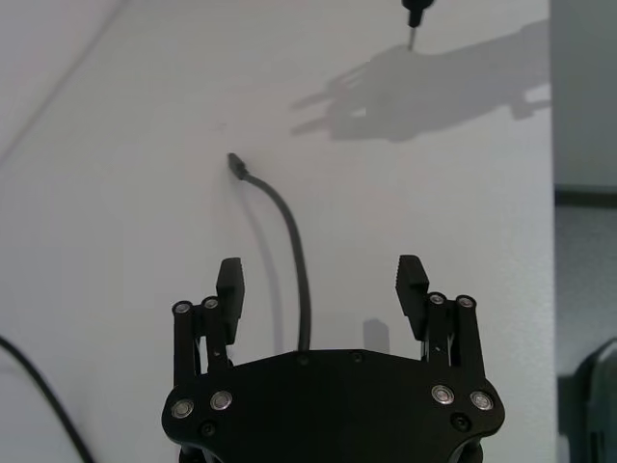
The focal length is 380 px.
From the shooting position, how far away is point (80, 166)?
0.386 metres

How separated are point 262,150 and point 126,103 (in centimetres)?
22.4

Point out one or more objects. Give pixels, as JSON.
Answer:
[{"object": "data cable", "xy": [294, 242]}]

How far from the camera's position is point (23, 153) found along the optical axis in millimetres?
437

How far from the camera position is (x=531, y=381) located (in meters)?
0.165

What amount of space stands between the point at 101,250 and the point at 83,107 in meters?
0.249

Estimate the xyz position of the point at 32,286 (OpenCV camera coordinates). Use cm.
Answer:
(-21.9, 4.3, 29.9)

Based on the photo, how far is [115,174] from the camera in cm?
35.6

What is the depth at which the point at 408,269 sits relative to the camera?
6.32 inches

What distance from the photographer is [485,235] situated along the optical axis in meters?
0.205

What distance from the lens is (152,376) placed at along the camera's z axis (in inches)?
8.75

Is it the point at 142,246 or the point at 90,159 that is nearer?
the point at 142,246

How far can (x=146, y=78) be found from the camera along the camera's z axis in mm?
436

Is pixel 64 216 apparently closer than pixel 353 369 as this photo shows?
No

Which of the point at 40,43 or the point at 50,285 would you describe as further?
the point at 40,43

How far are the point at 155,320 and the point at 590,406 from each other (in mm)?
932

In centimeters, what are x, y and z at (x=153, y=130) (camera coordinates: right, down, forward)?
(-15.2, -10.1, 37.4)

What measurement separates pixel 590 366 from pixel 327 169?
866mm
